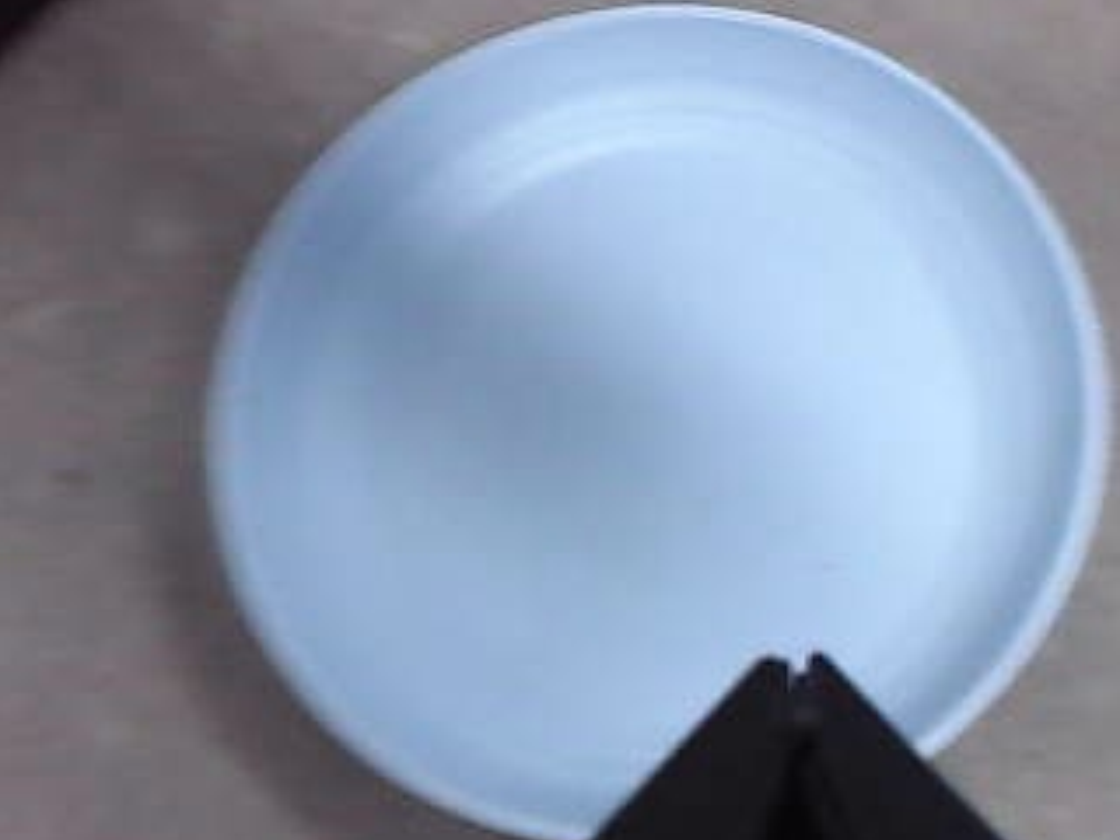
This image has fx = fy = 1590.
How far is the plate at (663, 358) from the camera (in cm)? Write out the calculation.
Actual size ≈ 20.4 cm
Edge pixels: (218, 519), (1090, 297)
Apparent size = √((1090 - 218)² + (519 - 297)²) = 900 px
Depth = focal length × actual size / apparent size = 1590 × 20.4 / 900 = 36.0 cm
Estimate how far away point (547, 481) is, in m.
0.374
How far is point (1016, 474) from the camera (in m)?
0.363
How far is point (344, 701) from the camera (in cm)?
34.6
